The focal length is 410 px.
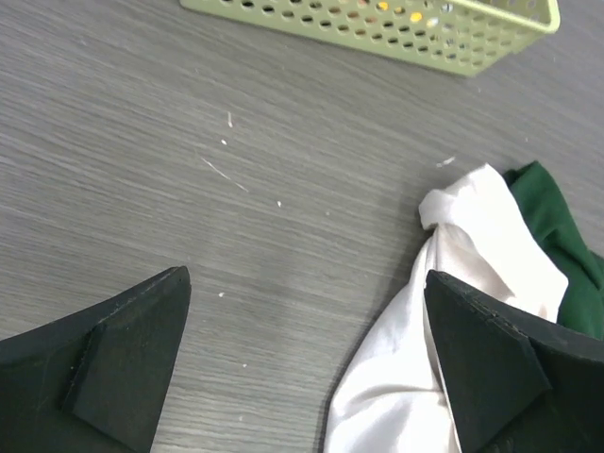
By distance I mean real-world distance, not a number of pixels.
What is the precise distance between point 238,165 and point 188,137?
0.121ft

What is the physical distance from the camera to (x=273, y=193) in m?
0.281

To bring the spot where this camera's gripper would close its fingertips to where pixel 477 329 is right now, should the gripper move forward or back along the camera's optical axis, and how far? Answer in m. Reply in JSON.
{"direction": "back", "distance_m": 0.048}

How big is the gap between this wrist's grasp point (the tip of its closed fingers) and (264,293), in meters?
0.119

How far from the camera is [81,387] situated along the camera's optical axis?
0.081 m

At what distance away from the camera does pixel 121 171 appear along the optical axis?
0.248 m

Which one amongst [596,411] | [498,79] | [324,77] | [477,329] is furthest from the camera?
[498,79]

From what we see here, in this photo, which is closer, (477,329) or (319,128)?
(477,329)

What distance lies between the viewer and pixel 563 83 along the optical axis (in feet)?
1.434

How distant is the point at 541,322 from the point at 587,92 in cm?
48.2

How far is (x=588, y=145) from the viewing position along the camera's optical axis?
42.9cm

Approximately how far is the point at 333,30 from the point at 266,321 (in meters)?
0.220

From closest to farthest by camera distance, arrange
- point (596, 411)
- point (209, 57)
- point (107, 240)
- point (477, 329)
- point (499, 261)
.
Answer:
point (596, 411)
point (477, 329)
point (107, 240)
point (499, 261)
point (209, 57)

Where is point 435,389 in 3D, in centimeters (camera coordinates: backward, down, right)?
(-25.7, 10.4, 8.6)

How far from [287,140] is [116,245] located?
13.4cm

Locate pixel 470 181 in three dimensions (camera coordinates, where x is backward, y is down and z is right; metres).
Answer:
(-0.288, -0.032, 0.120)

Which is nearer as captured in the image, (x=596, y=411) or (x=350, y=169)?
(x=596, y=411)

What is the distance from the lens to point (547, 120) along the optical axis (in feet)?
1.354

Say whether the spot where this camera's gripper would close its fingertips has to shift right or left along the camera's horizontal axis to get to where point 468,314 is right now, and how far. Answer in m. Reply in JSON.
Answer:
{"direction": "right", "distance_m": 0.043}

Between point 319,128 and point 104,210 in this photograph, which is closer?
point 104,210

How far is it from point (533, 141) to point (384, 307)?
246 mm

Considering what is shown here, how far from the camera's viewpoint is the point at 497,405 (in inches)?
3.55

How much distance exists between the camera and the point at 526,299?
25.7 cm

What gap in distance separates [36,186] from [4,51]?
0.084m

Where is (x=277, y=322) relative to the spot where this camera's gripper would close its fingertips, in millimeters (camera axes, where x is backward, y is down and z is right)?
(-112, 43, -16)

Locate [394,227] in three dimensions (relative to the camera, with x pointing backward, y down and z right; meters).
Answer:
(-0.312, 0.001, 0.072)

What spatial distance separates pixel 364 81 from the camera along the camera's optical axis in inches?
13.12
